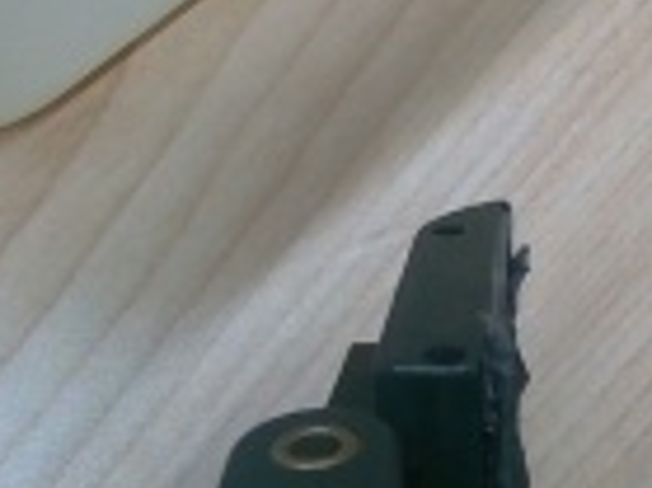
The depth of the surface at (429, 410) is 8.0 cm.
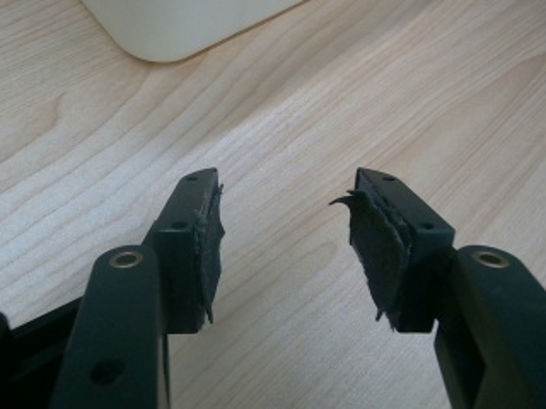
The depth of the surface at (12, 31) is 17.5 cm.
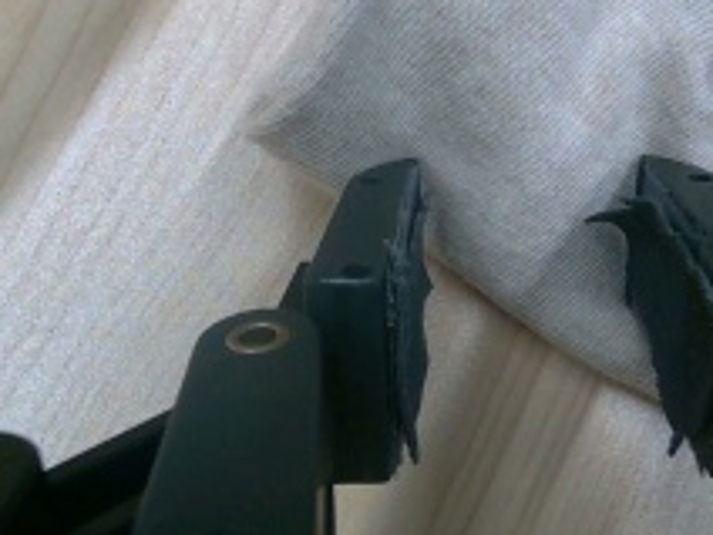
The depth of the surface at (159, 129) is 11.9 cm.
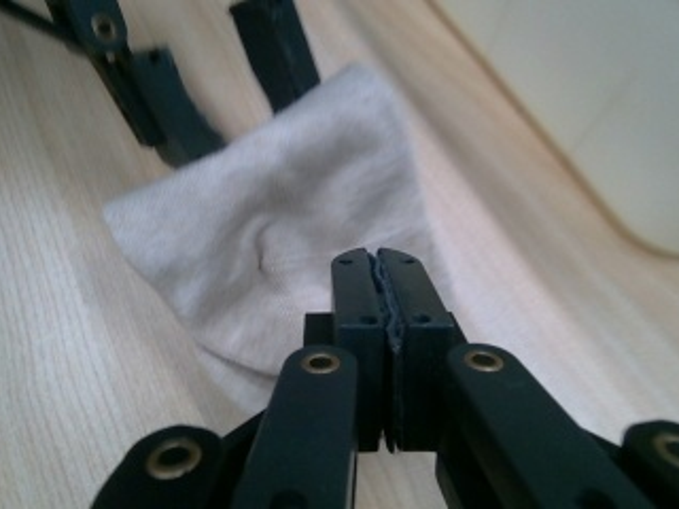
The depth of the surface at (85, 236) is 15.0 cm.
